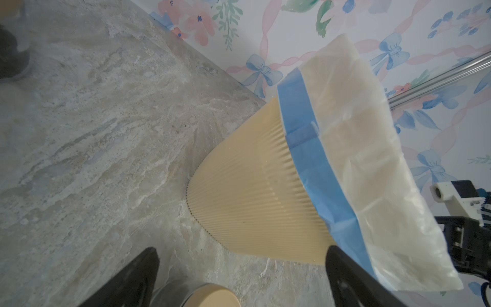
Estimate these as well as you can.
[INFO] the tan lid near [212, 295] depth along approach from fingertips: 1.6 in
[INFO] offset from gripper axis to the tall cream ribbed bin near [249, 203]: Right by 0.4 in, down by 2.1 in
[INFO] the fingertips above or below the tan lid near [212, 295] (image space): Above
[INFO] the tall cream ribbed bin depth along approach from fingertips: 4.0 in
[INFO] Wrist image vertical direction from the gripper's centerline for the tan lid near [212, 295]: Down
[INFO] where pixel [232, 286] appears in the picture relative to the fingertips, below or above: Below
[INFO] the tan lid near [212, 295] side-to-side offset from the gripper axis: Left by 1.3 in
